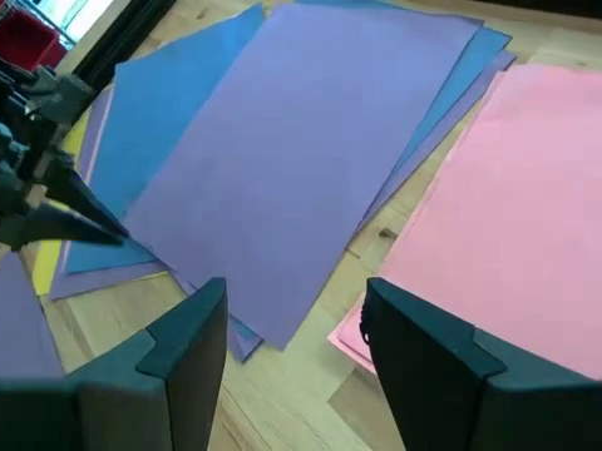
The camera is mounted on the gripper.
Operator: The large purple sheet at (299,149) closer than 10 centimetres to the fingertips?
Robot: no
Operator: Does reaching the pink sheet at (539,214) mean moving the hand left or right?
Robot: right
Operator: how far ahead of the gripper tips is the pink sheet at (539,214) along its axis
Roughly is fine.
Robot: roughly 14 centimetres
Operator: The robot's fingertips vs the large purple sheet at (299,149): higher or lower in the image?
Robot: lower
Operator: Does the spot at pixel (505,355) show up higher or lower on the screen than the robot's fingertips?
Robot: lower
